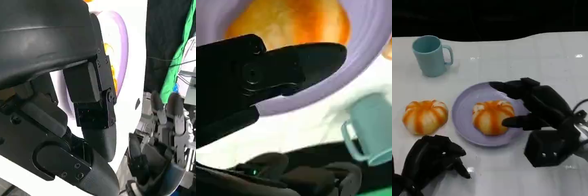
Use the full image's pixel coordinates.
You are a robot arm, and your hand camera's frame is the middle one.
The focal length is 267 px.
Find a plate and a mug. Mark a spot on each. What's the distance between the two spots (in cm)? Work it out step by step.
Plate: at (380, 9), depth ≈ 23.8 cm
Mug: at (377, 132), depth ≈ 39.7 cm
Offset across the image ≈ 11.6 cm
Depth offset = 39.7 − 23.8 = 15.9 cm
Total distance = √(offset across the image² + depth offset²) = √(11.6² + 15.9²) = 19.7 cm
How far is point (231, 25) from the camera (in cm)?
19.9
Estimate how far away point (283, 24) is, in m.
0.175
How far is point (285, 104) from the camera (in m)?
0.309
